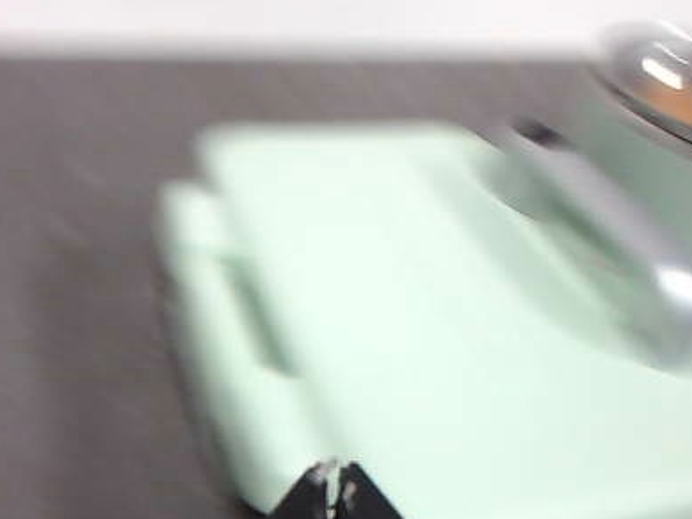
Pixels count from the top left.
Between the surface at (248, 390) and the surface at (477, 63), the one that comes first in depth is the surface at (248, 390).
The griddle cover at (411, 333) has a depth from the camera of 303 millimeters.
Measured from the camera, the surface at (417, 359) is 292 millimeters away.
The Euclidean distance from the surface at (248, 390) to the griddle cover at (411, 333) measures 66 millimeters.
